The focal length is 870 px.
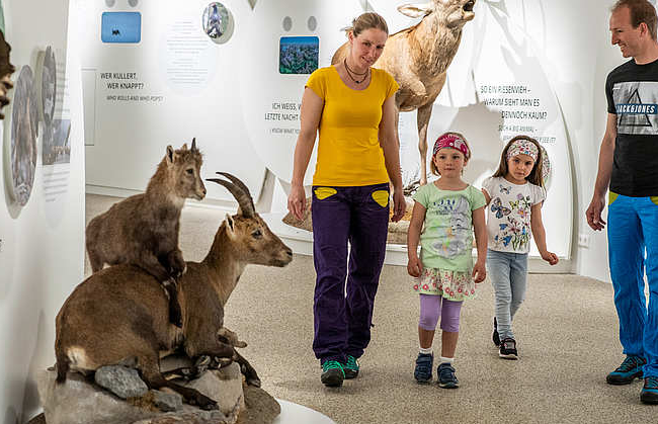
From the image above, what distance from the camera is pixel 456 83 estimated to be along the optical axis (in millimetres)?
8281

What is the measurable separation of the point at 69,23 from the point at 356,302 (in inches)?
73.0

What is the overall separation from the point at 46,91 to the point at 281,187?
615 cm

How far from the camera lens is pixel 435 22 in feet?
25.4

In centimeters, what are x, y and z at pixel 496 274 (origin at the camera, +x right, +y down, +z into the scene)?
(92, 35, 478)

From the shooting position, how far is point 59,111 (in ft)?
10.2

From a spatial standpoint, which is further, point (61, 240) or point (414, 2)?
point (414, 2)

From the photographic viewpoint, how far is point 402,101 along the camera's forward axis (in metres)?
8.05

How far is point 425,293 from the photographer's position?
4090mm

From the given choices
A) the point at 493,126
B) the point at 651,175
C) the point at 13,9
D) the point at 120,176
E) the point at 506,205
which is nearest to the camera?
the point at 13,9

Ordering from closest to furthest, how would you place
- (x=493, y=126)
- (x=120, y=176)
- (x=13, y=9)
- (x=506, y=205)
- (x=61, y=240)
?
(x=13, y=9), (x=61, y=240), (x=506, y=205), (x=493, y=126), (x=120, y=176)

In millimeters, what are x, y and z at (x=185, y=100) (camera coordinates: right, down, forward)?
(-1556, -1210, 9430)

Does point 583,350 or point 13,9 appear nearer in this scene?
point 13,9

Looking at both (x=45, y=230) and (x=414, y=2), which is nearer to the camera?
(x=45, y=230)

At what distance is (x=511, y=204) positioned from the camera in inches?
189

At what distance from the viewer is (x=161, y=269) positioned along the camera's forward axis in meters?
2.80

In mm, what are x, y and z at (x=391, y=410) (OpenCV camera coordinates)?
(267, 851, 3723)

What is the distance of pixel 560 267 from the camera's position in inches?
314

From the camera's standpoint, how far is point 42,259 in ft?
9.68

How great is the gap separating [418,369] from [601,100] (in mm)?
4416

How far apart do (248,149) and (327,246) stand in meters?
5.42

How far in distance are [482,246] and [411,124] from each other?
4294 millimetres

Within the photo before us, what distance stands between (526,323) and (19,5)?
13.3 ft
